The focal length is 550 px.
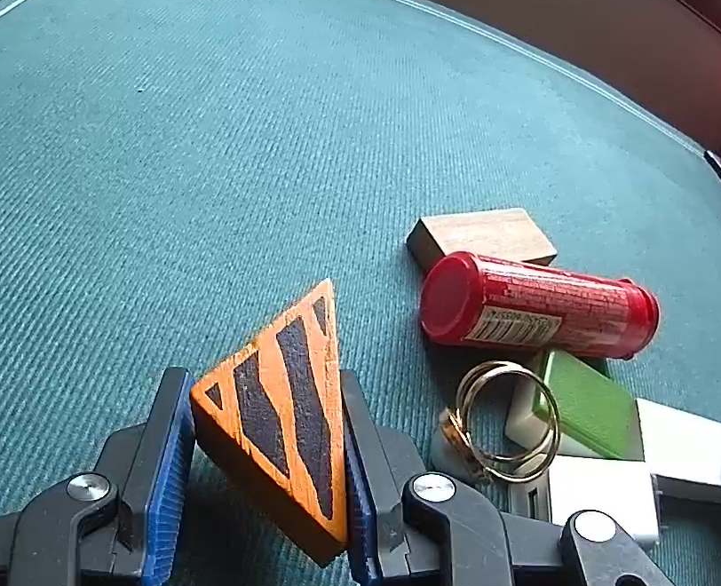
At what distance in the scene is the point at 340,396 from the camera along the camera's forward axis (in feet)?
0.34

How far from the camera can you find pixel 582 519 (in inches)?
3.01

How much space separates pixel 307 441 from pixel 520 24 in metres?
0.66

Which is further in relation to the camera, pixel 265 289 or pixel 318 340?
pixel 265 289

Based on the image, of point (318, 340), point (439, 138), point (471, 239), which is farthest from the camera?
point (439, 138)

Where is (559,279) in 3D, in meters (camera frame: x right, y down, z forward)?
(0.064, -0.003, 0.168)

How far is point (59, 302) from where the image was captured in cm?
13.5

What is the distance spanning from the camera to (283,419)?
3.84 inches

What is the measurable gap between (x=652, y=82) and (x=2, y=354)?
785mm

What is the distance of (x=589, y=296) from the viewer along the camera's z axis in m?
0.17

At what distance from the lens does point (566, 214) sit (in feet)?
0.88

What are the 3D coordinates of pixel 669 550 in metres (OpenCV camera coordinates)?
(0.117, 0.094, 0.161)

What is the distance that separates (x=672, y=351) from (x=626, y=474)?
118mm

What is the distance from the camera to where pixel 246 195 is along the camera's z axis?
7.49 inches

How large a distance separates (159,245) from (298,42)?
18.4 centimetres

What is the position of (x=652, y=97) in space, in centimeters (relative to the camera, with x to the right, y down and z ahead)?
(42.2, -25.5, 65.6)

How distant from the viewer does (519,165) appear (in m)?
0.28

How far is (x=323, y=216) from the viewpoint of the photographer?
198 mm

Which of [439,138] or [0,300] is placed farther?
[439,138]

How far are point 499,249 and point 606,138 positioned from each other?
24.2cm

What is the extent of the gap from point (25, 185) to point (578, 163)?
0.990 ft

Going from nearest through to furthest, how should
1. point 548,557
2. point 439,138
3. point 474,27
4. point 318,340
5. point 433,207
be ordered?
point 548,557, point 318,340, point 433,207, point 439,138, point 474,27

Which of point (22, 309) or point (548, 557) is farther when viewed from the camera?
point (22, 309)
